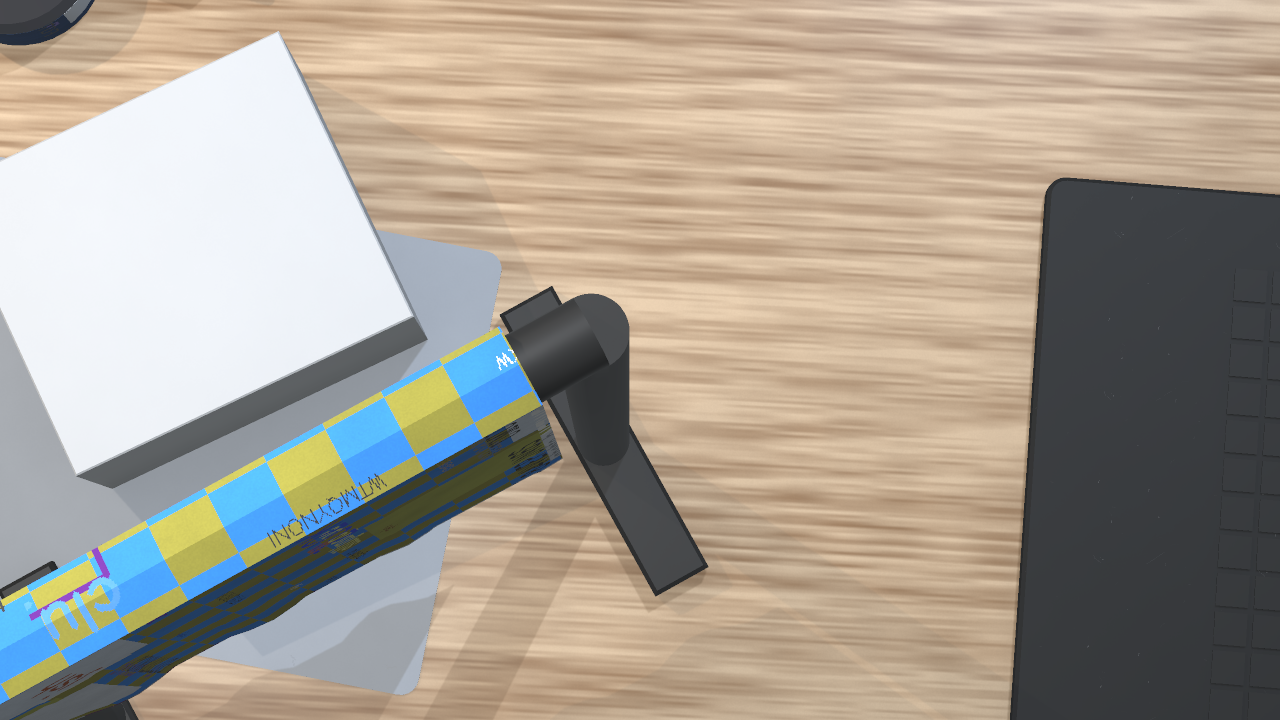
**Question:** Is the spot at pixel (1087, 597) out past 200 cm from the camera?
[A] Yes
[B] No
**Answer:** B

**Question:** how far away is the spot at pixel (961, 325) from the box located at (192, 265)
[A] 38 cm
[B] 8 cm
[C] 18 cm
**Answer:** A

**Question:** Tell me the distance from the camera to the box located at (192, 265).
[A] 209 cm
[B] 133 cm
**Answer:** B

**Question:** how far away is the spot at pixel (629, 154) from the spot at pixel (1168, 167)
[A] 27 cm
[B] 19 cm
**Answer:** A

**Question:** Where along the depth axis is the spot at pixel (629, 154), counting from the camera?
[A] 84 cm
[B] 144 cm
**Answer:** B

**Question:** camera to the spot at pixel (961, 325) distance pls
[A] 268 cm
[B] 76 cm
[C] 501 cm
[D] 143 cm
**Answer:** D

